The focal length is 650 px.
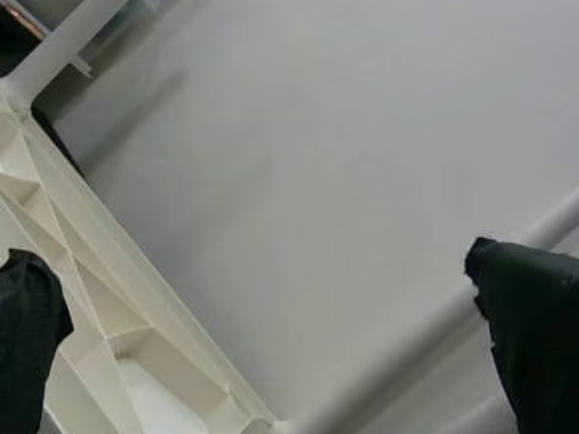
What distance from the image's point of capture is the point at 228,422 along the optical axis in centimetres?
54.6

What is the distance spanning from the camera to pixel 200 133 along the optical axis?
2.622ft

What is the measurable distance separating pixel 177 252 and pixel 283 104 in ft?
0.718

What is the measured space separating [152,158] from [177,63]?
13.7 centimetres

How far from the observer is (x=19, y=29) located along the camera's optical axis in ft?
2.381

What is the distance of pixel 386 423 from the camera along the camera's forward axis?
618 millimetres

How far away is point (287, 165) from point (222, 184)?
0.082m

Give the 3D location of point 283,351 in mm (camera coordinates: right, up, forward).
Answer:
(-7, -140, 674)

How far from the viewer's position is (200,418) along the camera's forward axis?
0.525 metres

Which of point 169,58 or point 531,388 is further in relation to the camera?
point 169,58

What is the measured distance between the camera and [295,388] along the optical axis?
65.5cm

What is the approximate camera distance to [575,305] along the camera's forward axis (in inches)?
3.21

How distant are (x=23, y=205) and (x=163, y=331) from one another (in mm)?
162

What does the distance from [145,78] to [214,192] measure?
0.655 feet

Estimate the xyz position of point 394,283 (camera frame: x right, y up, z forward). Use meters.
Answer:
(0.106, -0.067, 0.667)

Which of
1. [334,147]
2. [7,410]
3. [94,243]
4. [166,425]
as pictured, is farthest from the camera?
[334,147]

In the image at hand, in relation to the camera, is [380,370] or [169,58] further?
[169,58]

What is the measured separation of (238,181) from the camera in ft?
2.508

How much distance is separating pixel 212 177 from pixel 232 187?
1.15 inches

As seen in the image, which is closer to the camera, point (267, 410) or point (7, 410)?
point (7, 410)

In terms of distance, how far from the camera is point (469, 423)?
27.4cm

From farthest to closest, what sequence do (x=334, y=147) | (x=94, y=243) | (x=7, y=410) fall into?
(x=334, y=147)
(x=94, y=243)
(x=7, y=410)

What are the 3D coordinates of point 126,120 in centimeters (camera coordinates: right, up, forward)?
(-21.3, 12.8, 83.1)
